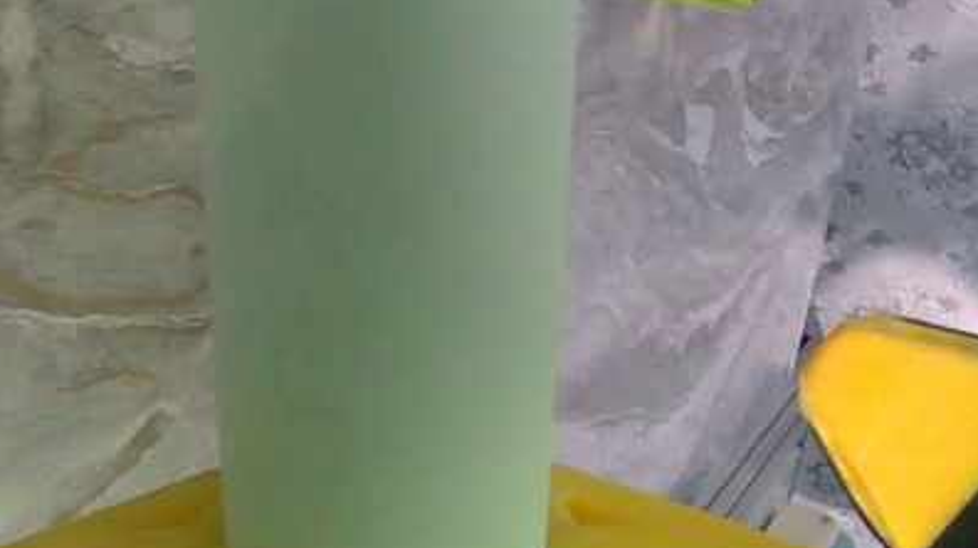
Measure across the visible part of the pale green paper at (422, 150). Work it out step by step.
Real size ≈ 2.0 cm
Edge pixels: (206, 150), (569, 150)
Apparent size = 569 - 206 = 363 px
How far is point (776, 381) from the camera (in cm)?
52.9
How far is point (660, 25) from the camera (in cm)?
27.9
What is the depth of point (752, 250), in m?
0.418
